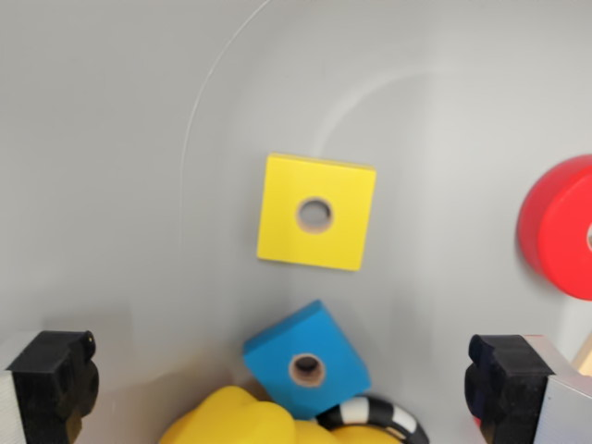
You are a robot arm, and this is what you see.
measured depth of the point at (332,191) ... 14.9 centimeters
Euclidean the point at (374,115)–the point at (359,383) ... 9.3 centimeters
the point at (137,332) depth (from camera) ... 16.6 centimeters
